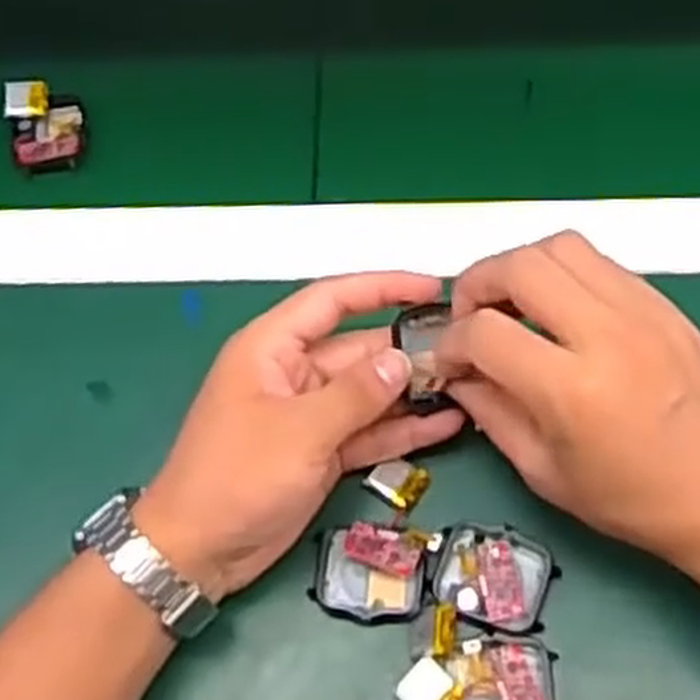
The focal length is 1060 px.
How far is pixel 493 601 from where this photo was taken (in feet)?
1.373

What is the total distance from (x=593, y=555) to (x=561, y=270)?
0.420ft

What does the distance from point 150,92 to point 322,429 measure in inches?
10.04

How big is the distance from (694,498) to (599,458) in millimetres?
34

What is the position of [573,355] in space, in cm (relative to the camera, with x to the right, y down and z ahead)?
(7.5, 0.1, 35.6)

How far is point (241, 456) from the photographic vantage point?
1.253 feet

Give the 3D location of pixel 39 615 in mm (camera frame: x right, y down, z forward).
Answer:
(-108, 92, 376)

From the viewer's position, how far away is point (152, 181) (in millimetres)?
543

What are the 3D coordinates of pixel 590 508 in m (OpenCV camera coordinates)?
(0.085, 0.055, 0.376)

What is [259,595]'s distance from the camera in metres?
0.438

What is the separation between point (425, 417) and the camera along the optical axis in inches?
17.29

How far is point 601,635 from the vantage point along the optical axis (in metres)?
0.418

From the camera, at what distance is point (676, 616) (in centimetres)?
41.6

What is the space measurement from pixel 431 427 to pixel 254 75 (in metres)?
0.258

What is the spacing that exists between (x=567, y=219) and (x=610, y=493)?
0.218 m

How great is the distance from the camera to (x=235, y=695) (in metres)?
0.421

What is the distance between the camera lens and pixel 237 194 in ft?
1.850

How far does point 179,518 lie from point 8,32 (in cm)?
46.2
